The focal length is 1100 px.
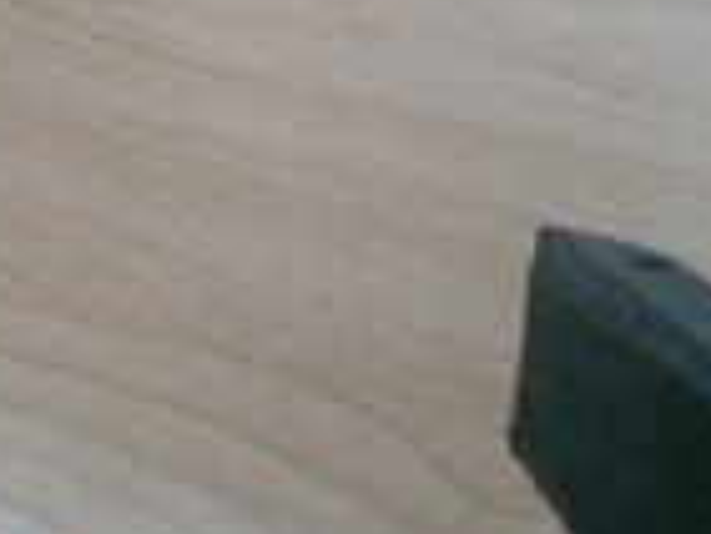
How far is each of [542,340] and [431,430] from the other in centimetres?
7.5

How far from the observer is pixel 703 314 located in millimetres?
90

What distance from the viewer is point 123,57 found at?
0.259 meters

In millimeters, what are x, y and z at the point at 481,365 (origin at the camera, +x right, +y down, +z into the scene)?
(19, 16, 184)

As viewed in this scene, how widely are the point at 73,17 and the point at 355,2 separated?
0.238 ft

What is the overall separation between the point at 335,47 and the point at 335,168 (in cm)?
4.5

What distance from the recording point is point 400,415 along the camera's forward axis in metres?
0.177

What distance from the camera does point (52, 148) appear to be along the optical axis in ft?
0.771

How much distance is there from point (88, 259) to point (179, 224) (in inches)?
0.75

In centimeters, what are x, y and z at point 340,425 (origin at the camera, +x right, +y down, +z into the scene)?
(-0.3, 2.5, 17.6)

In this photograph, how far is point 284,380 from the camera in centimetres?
18.3

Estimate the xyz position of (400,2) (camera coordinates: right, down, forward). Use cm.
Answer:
(1.0, -6.3, 26.8)

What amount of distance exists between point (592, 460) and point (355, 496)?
0.246ft

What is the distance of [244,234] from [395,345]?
0.040 m

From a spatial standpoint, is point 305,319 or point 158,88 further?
point 158,88

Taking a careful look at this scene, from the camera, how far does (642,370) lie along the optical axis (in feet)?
0.290

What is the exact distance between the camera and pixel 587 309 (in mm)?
95

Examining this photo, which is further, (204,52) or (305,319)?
(204,52)

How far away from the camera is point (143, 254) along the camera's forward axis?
20.7cm

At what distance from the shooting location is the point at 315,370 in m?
0.185
